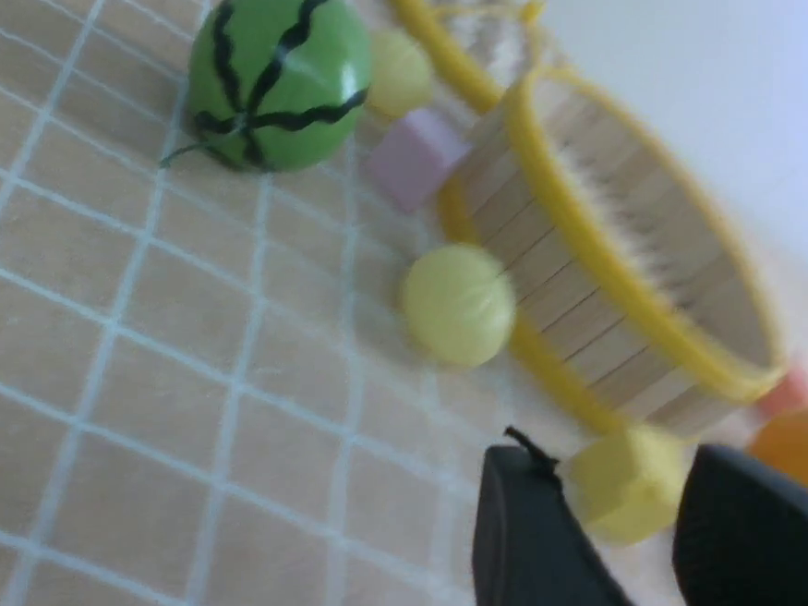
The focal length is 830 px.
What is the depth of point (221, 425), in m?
0.267
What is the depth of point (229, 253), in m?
0.320
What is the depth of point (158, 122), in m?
0.344
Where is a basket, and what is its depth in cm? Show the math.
Pixel: (644, 340)
Opposite edges: (486, 114), (719, 418)
Size in pixels = sqrt((719 - 486)**2 + (418 - 114)**2) = 383 px
True size ~ 19.7 cm
Distance from the camera = focal length * true size / size in pixels = 830 * 19.7 / 383 = 42.7 cm
